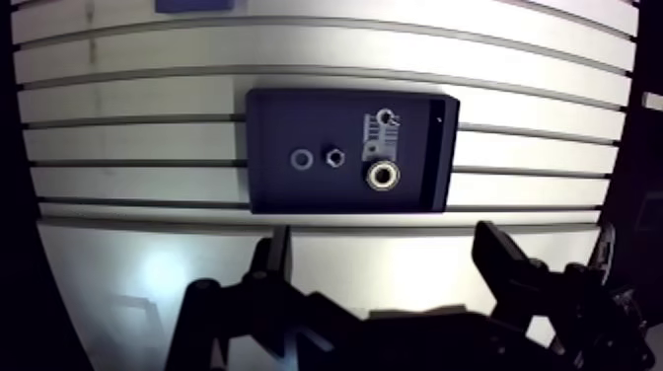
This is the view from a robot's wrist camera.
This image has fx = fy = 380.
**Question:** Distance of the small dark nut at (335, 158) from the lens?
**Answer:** 39.0 cm

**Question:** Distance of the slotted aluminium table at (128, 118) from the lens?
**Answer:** 37.7 cm

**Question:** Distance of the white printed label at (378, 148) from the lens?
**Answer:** 39.1 cm

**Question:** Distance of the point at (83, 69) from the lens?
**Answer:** 34.5 cm

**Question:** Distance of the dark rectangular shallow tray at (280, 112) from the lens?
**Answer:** 37.4 cm

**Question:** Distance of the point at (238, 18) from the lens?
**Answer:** 34.2 cm

